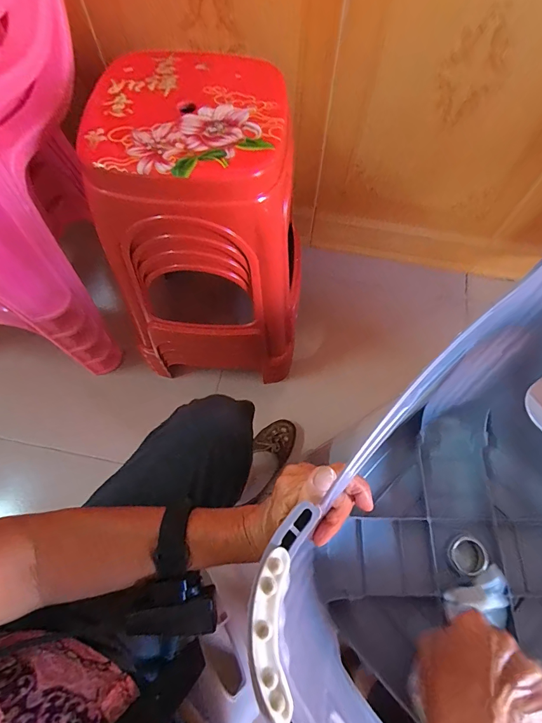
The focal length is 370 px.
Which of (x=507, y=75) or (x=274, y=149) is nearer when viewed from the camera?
(x=274, y=149)

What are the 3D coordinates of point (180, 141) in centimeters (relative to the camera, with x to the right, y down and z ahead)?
(-11.1, -27.0, 46.3)

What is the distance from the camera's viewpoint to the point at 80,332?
0.713 metres

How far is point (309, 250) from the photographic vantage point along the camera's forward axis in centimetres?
107.1

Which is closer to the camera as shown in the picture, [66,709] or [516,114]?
[66,709]

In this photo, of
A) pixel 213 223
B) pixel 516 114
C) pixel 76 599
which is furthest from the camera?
pixel 516 114

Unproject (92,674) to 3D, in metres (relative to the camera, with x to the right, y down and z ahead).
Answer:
(-0.139, 0.244, 0.288)

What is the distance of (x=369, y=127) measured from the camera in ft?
2.378

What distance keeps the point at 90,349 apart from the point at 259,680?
0.773 metres

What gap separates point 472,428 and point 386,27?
582 millimetres

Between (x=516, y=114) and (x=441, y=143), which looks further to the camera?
(x=441, y=143)

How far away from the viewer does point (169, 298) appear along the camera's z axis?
3.595 feet

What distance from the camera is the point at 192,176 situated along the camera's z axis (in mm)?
448

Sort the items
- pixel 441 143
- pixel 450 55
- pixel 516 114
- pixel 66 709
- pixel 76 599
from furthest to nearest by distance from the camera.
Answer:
pixel 441 143 > pixel 516 114 > pixel 450 55 > pixel 76 599 > pixel 66 709

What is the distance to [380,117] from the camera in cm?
70.2

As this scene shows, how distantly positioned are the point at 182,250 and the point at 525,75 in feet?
2.096

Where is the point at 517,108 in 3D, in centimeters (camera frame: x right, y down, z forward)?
(43.9, -45.0, 66.1)

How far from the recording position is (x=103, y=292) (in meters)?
1.067

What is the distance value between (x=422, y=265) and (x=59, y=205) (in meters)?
0.871

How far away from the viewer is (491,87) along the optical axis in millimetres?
638

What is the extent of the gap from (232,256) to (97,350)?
40.9 centimetres

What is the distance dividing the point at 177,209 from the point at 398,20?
435 millimetres

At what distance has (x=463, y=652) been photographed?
264mm
